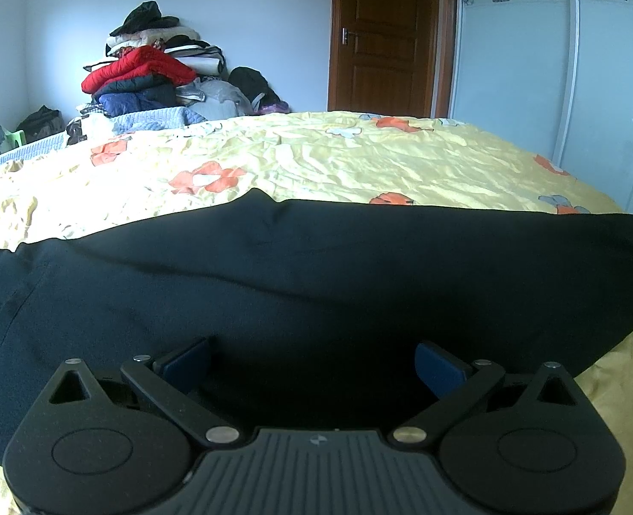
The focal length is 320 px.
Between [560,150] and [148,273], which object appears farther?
[560,150]

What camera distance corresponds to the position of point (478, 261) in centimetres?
19.9

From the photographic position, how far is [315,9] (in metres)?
1.880

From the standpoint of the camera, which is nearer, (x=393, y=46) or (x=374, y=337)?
(x=374, y=337)

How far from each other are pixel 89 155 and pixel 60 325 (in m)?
0.514

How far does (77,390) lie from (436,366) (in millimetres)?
128

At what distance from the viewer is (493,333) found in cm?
15.7

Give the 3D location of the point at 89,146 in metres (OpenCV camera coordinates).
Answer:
(-0.496, -0.247, 0.536)

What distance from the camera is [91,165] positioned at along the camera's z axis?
1.375ft

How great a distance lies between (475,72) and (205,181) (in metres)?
1.348

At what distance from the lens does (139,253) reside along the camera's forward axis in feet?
0.615

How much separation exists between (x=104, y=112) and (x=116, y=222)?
1638 mm

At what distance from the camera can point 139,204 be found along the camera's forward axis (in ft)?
0.952

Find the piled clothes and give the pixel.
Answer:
(150, 79)

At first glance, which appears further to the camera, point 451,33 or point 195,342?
point 451,33

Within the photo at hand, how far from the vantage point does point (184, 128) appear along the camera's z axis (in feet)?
1.943

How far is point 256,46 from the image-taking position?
196.9cm

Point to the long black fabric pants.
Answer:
(321, 280)

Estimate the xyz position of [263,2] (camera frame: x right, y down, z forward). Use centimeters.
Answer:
(-39.4, -189.4, 177.8)
